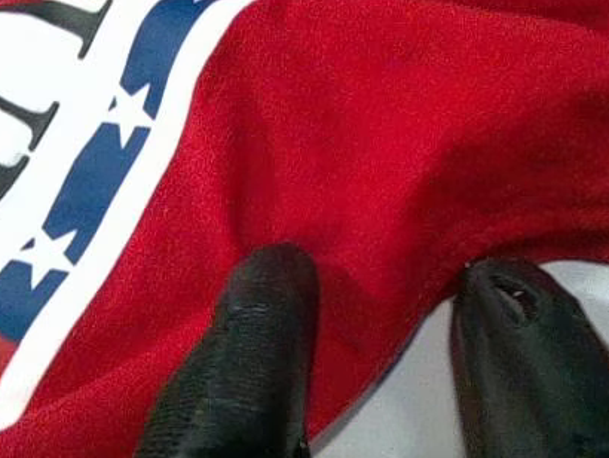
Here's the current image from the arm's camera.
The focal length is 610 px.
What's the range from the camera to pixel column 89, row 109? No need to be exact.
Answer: around 13 centimeters
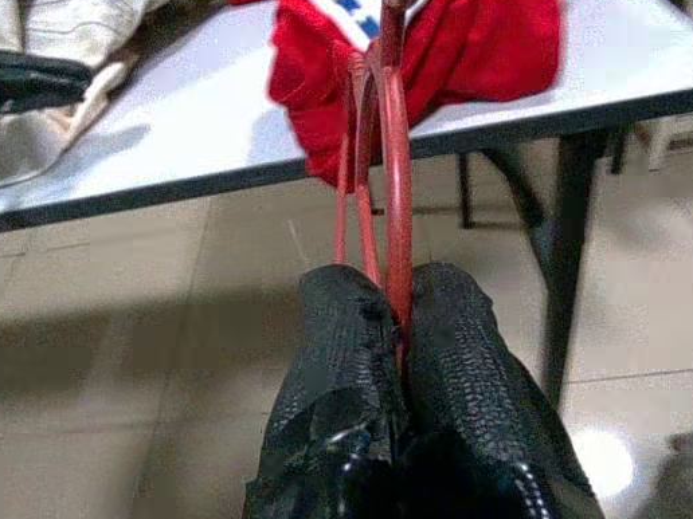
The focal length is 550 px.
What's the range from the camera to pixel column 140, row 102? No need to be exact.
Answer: around 39 centimeters
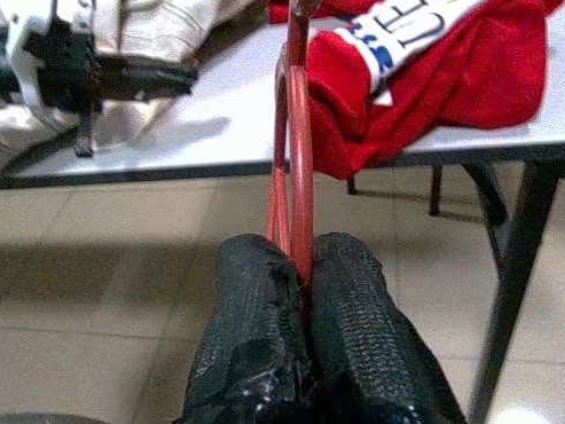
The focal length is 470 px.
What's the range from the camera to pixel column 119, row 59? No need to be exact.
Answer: around 35 centimeters
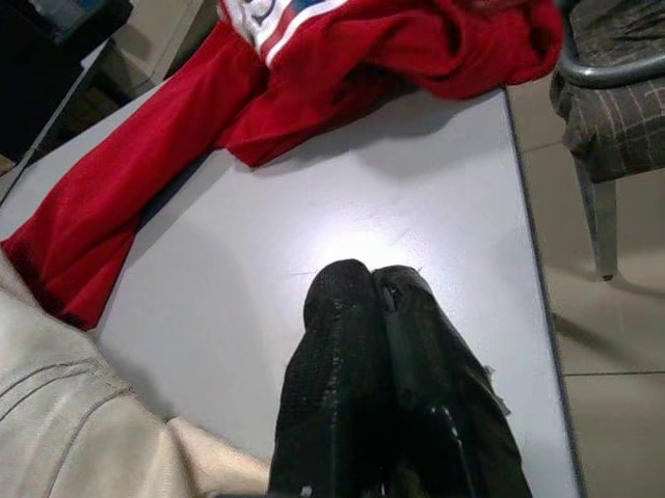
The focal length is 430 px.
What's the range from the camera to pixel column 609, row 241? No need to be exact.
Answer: around 72 centimeters
